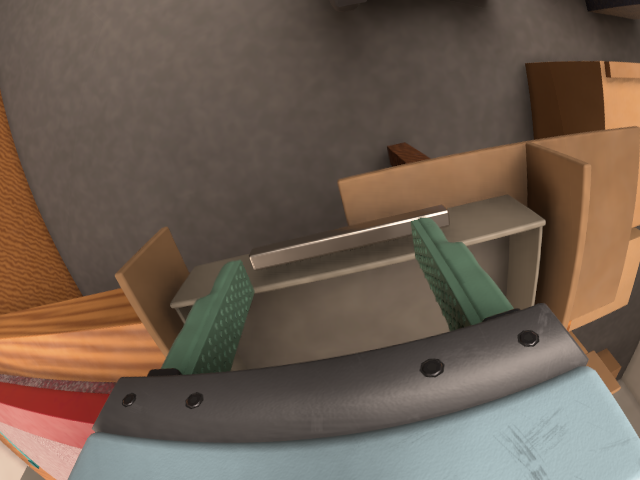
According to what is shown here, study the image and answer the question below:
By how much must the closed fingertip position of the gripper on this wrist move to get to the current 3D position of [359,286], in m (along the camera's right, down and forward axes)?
(0.028, 0.029, 0.106)

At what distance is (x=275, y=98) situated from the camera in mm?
863

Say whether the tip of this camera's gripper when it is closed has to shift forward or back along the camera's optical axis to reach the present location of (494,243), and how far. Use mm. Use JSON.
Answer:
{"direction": "forward", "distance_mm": 87}

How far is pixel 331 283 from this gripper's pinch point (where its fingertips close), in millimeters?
108

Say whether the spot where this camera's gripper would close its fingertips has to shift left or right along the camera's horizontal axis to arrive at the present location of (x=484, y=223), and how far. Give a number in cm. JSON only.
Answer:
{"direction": "right", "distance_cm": 10.7}

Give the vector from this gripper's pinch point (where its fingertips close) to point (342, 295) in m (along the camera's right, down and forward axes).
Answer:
(0.015, 0.037, 0.110)

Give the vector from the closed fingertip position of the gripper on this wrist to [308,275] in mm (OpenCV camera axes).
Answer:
(-11, 13, 47)

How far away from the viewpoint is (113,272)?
3.728 feet

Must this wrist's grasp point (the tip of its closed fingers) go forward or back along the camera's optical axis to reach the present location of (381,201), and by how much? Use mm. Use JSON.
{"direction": "forward", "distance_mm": 83}

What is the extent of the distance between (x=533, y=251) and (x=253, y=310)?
0.762ft

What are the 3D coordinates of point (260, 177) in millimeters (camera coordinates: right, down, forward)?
(-184, -193, 968)

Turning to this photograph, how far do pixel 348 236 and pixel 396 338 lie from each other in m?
0.141

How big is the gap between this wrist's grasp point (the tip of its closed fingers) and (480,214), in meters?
0.128

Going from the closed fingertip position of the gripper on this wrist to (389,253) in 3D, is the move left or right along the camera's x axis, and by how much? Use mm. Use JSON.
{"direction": "right", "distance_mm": 39}

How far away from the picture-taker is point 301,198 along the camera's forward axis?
3.270ft

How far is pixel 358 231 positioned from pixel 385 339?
13.9 cm

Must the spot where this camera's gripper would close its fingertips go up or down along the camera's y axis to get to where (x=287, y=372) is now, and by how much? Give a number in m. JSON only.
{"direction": "down", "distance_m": 0.019}

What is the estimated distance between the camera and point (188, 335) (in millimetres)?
105

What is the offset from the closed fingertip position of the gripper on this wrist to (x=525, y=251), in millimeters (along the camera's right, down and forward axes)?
(154, 0, 60)

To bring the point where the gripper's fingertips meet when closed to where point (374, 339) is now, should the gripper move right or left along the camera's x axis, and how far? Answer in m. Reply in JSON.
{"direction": "right", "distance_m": 0.046}
